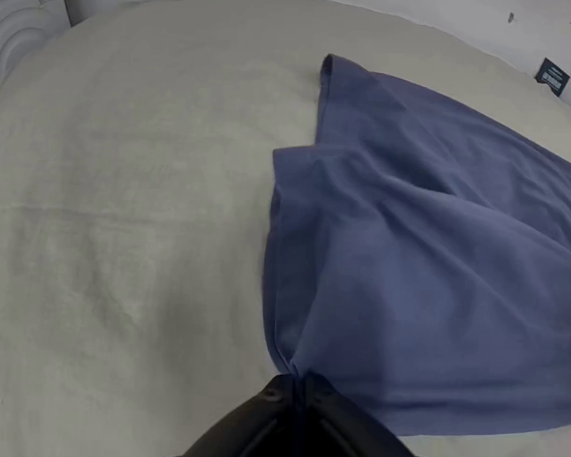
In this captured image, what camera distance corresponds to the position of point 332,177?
0.169 m

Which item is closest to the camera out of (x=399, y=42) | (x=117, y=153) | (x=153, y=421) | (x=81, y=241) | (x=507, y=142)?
(x=153, y=421)

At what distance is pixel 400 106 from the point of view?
8.46 inches

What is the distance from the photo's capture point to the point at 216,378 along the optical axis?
10.6 centimetres

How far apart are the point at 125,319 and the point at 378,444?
12.6cm

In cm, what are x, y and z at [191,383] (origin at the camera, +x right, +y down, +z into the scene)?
(-4.5, 7.0, 10.4)

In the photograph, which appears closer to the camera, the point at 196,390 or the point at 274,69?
the point at 196,390

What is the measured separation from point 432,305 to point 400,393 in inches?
2.17

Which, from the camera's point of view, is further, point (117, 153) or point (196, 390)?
point (117, 153)

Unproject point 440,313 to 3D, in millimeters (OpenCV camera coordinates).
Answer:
(93, 49, 137)

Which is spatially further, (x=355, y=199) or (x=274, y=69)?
(x=274, y=69)

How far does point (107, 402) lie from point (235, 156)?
164 mm

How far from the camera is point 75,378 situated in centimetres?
9.7

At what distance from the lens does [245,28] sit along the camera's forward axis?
0.333m

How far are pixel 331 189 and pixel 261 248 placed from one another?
0.059m

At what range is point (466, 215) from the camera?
0.155m

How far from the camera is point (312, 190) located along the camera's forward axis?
0.536 ft

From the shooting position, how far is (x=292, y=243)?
0.477 feet

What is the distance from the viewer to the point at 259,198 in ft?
0.518

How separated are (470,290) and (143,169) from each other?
0.234 metres

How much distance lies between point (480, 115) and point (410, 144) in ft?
0.520

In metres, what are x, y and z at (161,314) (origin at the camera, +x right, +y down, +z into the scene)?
(-0.062, 0.041, 0.120)

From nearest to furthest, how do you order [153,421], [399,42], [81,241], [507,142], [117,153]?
[153,421] → [81,241] → [117,153] → [507,142] → [399,42]
